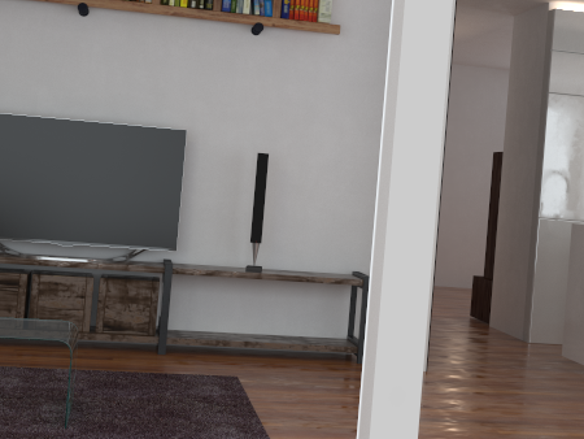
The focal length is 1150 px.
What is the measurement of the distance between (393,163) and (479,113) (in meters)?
11.1

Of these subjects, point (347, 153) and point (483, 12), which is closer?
point (347, 153)

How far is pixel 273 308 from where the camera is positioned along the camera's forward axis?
7.02 m

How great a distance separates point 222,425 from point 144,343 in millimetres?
2294

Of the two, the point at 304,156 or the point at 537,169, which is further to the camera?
the point at 537,169

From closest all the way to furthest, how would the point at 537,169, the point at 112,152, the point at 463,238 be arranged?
the point at 112,152 → the point at 537,169 → the point at 463,238

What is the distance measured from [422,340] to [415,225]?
20cm

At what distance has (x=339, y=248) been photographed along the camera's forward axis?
23.2 feet

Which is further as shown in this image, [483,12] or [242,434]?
[483,12]

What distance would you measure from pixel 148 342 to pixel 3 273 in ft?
2.86

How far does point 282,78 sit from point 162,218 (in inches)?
43.9

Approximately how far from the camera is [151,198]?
6.71 meters

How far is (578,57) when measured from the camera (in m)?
8.24

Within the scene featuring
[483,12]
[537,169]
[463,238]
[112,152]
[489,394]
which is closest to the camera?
[489,394]

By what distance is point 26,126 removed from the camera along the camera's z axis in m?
6.59

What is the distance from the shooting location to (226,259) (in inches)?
274

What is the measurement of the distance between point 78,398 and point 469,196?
842 cm

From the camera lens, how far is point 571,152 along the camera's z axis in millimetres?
8254

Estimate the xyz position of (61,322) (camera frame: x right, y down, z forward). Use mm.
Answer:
(-950, 426, 4918)

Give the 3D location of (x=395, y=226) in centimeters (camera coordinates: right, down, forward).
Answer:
(18, 1, 201)

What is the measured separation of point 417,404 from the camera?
6.64 feet

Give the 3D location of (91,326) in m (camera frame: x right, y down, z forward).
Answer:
(-1.15, 0.62, 6.84)

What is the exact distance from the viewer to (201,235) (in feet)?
22.8
